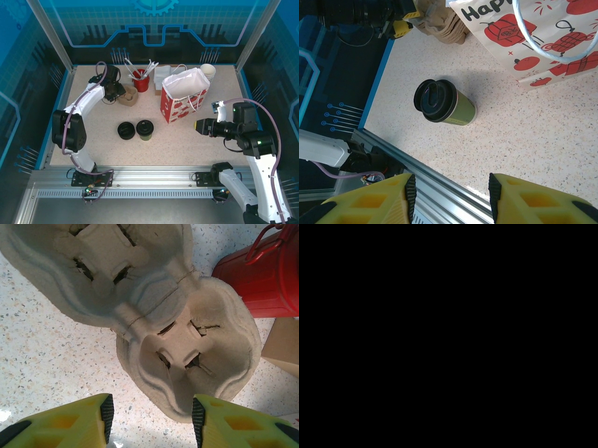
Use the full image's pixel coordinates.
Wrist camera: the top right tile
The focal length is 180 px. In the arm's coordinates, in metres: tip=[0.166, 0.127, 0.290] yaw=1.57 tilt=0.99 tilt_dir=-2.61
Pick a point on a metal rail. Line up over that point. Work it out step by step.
Metal rail: pixel (439, 187)
Going straight down, the gripper lands at: (555, 179)
Offset right in the image: about -0.258 m
Offset up in the image: about -0.016 m
Image right, in the arm's axes = (cos(yaw), sin(yaw)) = (cos(1.57), sin(1.57)) = (0.001, 1.000)
Image up, in the arm's axes = (-sin(yaw), cos(yaw)) = (-1.000, 0.001)
Move = offset right * image right + offset up * image up = -0.258 * (0.001, 1.000) + (-0.016) * (-1.000, 0.001) = (0.016, -0.258) m
Target = tip + move = (0.166, 0.127) + (0.016, -0.258) = (0.182, -0.131) m
Length of the move = sqrt(0.016^2 + (-0.258)^2) = 0.258 m
Lined up to begin with (within 0.02 m)? 0.258 >= 0.02, so no
